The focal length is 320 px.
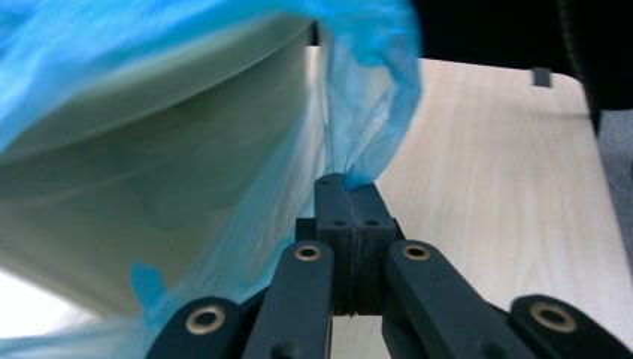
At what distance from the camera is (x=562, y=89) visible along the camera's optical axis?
0.397 m

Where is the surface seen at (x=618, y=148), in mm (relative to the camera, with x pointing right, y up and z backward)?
(1143, 113, -1206)

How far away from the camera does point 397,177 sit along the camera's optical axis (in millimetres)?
311

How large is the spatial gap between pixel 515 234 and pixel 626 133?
1.463m

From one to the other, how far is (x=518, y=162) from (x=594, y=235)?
0.291 ft

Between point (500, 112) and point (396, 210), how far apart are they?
0.649 feet

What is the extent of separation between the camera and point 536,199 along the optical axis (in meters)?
0.284

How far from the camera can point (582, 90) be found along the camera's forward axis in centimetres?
39.2

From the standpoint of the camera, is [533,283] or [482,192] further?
[482,192]

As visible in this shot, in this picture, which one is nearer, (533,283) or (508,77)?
(533,283)

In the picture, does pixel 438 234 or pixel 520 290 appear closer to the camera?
pixel 520 290

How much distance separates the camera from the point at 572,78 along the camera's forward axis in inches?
16.20

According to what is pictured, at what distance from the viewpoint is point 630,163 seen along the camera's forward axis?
45.45 inches

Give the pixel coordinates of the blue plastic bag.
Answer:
(373, 112)

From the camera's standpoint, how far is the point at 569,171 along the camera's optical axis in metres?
0.305

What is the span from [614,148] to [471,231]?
4.537ft

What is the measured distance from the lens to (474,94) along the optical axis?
1.306 ft

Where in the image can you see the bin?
(150,186)

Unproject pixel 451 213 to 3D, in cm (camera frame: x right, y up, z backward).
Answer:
(11.8, -2.9, -27.8)
